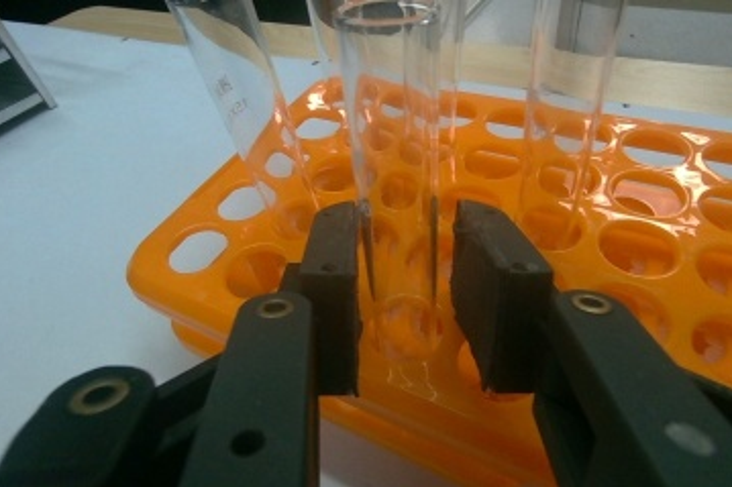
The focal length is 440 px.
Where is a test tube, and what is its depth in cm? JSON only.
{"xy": [227, 43], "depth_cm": 8.8}
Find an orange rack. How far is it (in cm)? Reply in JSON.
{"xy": [686, 243], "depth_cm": 11.3}
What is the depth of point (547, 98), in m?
0.10
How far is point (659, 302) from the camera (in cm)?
10.2
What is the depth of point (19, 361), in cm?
16.8
